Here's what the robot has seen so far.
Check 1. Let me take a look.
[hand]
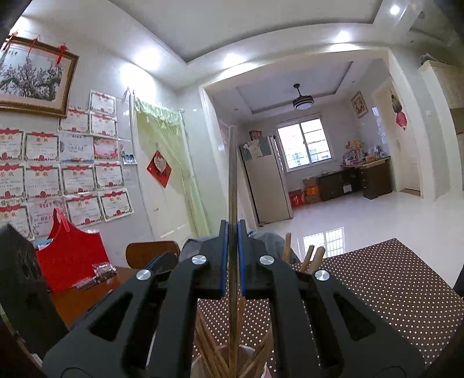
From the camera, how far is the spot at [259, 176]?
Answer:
Looks like 3.49 m.
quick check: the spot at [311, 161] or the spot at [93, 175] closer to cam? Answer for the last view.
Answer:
The spot at [93, 175] is closer.
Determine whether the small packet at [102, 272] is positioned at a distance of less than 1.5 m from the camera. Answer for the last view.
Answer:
yes
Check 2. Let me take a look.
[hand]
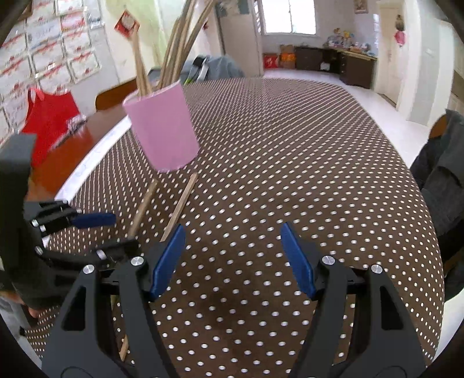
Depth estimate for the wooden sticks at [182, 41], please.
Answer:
Its depth is about 0.15 m.
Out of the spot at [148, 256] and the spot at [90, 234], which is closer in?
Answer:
Should be the spot at [148, 256].
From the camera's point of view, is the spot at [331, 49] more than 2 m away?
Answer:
yes
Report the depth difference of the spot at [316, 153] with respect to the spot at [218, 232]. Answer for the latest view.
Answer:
0.06 m behind.
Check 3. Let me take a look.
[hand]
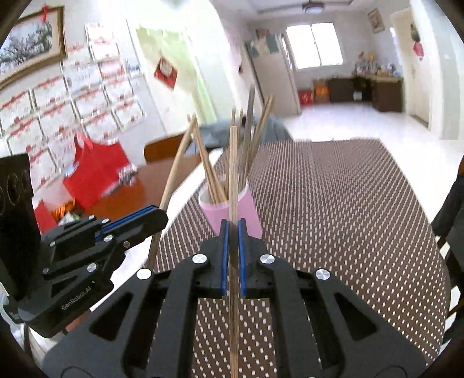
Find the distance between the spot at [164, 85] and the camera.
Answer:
About 1.60 m.
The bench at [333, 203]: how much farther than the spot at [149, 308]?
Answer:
It's 0.28 m farther away.
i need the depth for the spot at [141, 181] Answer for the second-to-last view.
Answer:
I'd estimate 0.24 m.
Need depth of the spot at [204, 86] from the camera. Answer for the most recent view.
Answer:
I'd say 2.08 m.
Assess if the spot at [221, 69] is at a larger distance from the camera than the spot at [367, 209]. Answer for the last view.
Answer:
yes
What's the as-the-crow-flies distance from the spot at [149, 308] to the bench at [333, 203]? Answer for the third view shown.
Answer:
Around 0.38 m.
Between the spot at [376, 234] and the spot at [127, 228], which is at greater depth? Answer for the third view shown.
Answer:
It's the spot at [376, 234].
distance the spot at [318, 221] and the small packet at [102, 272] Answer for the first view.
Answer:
Somewhere around 3.03 m.
